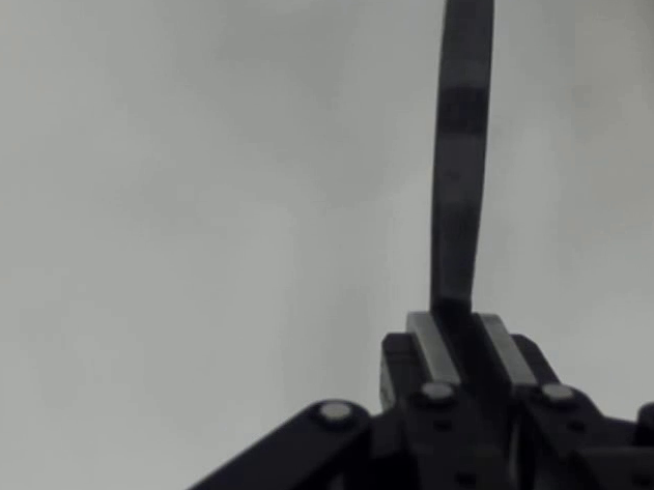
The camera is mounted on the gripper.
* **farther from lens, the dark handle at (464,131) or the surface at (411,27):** The surface at (411,27).
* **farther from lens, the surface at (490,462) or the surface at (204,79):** The surface at (204,79).
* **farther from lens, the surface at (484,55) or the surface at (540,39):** The surface at (540,39).
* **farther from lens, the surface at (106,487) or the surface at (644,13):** The surface at (106,487).
